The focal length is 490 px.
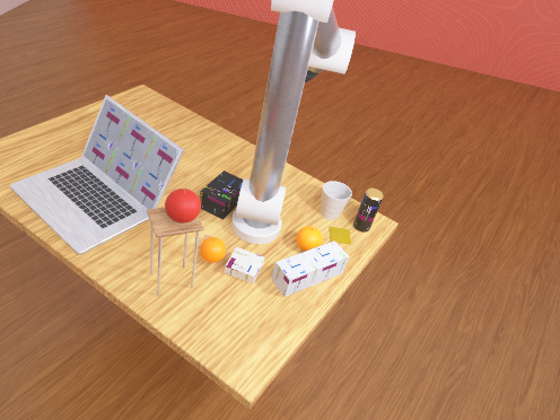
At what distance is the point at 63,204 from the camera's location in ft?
4.269

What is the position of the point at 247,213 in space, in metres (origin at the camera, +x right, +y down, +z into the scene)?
(-0.086, 0.011, 1.296)

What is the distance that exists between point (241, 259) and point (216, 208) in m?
0.201

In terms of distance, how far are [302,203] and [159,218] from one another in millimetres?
572

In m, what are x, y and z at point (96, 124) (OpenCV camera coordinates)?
(-0.547, -0.254, 1.436)

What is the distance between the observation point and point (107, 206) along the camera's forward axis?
1328 millimetres

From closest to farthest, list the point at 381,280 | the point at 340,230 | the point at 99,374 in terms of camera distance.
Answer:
1. the point at 340,230
2. the point at 99,374
3. the point at 381,280

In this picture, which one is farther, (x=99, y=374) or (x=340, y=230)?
(x=99, y=374)

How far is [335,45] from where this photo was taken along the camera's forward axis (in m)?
1.191

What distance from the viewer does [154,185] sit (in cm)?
132.8

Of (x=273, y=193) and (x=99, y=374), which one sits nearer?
(x=273, y=193)

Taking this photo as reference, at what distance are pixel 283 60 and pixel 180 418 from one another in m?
1.225

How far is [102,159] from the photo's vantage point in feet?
4.673

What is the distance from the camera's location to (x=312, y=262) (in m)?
1.234

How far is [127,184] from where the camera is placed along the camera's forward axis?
4.516 ft

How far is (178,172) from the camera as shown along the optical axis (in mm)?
1522

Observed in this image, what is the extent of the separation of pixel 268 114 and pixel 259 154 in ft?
0.369
